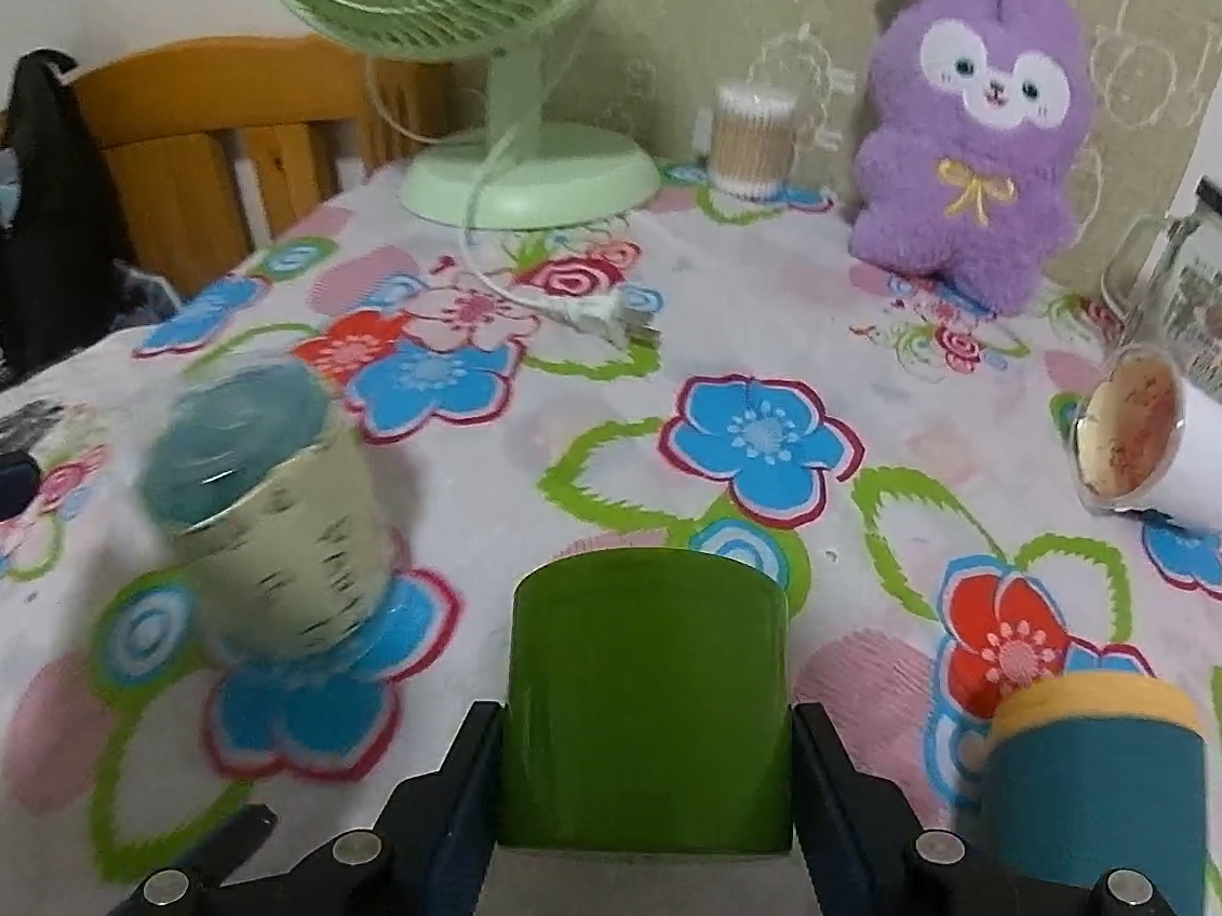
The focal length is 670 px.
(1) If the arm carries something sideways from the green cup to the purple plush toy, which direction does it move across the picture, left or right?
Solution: Right
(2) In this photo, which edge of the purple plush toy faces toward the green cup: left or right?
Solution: Left
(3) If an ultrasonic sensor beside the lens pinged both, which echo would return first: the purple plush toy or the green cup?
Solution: The green cup
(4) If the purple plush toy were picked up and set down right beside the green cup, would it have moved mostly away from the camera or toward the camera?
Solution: Toward the camera
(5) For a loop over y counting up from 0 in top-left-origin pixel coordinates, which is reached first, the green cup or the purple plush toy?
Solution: The purple plush toy
